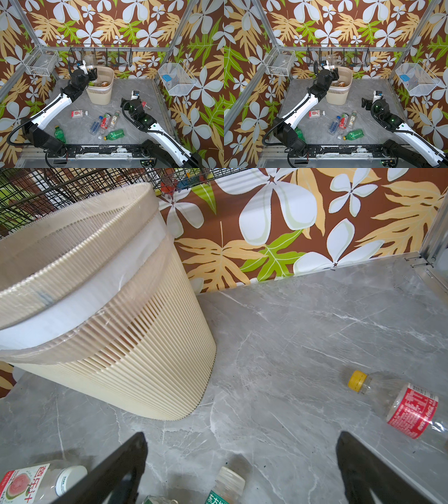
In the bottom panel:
I need to know: is the spot at (157, 292) over 0.4 metres from the camera? (Y/N)
N
Which is closest to the camera between the red-labelled bottle at (411, 413) and the spot at (434, 222)?
Checking the red-labelled bottle at (411, 413) against the spot at (434, 222), the one with less depth is the red-labelled bottle at (411, 413).
Of the two, the spot at (338, 217) and the spot at (154, 482), which is closest to the camera?
Of the spot at (338, 217) and the spot at (154, 482), the camera is closer to the spot at (154, 482).
between the spot at (246, 380) and the spot at (101, 370) which is further from camera
Of the spot at (246, 380) and the spot at (101, 370), the one farther from the camera is the spot at (246, 380).
distance camera the spot at (419, 382)
In meters, please.
The spot at (419, 382) is at a depth of 0.278 metres.
Can you estimate how far the spot at (338, 217) is from the red-labelled bottle at (411, 413) in meters?
The spot at (338, 217) lies at a distance from the red-labelled bottle at (411, 413) of about 0.416 metres.
Report the point-to-point distance between the spot at (419, 382) and the spot at (154, 482). In meters, please.
Measured point to point, the spot at (419, 382) and the spot at (154, 482) are 0.458 metres apart.
